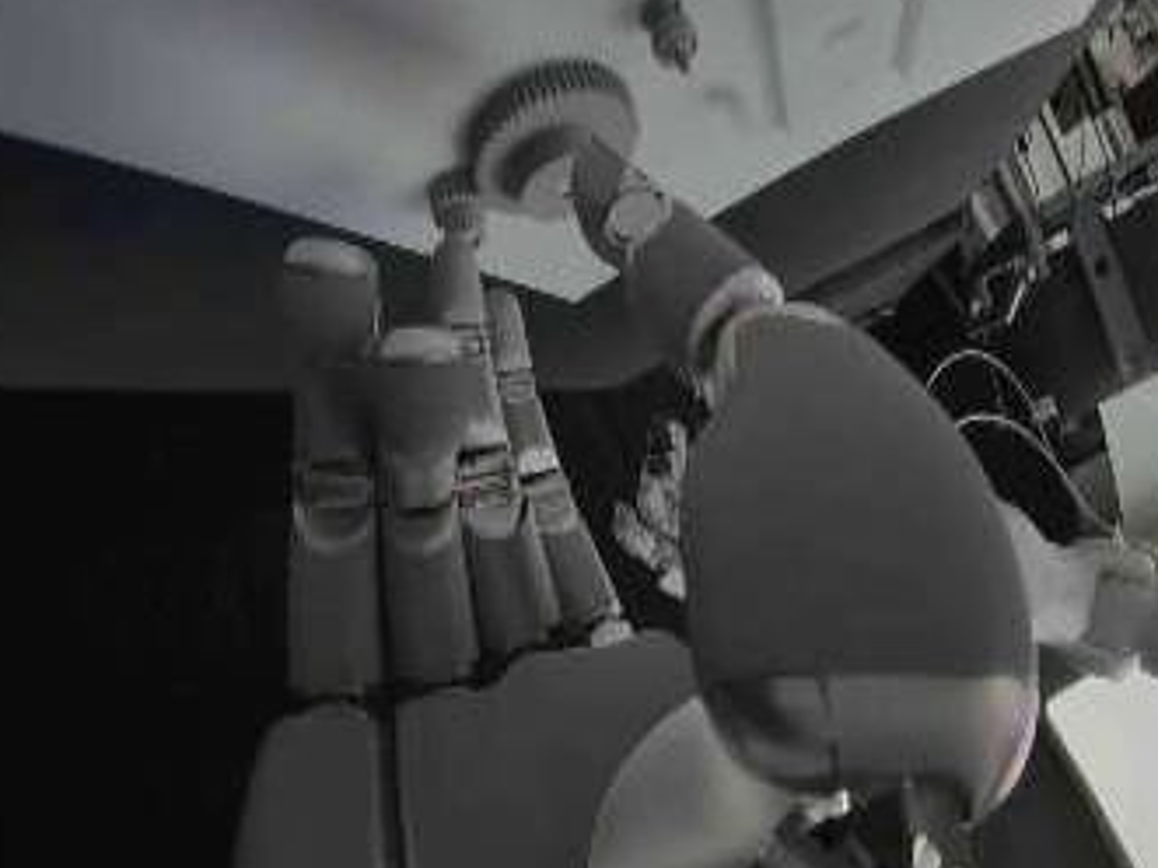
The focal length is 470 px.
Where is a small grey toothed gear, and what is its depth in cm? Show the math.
Position in the image: (523, 141)
Endpoints: (484, 195), (613, 73)
Span in the image = √((613 - 484)² + (195 - 73)²) = 178 px
True span ≈ 5.5 cm
Depth = focal length · true span / span in the image = 470 · 5.5 / 178 = 14.5 cm
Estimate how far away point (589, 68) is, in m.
0.136
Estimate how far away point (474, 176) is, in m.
0.158
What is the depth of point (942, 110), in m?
0.265
